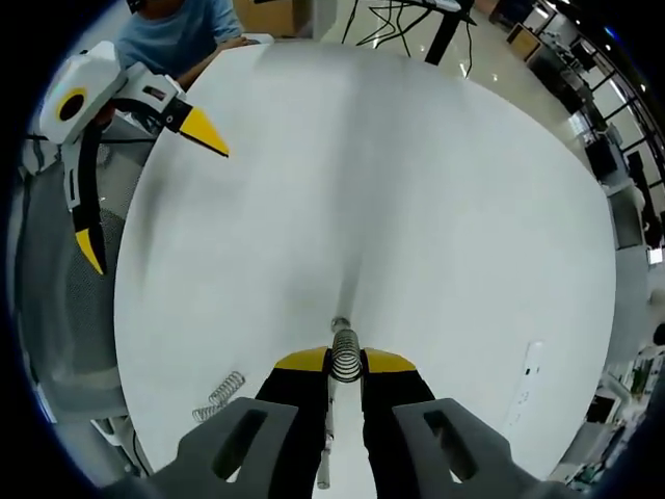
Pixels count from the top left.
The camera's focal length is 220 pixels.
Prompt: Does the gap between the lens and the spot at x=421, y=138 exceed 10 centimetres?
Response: Yes.

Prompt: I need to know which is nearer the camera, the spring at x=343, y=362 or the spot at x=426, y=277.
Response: The spring at x=343, y=362.

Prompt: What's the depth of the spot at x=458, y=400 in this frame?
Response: 18.7 centimetres.

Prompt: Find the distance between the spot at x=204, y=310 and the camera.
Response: 18.1 centimetres.

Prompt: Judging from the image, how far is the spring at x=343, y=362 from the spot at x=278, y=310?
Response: 10.4 centimetres.

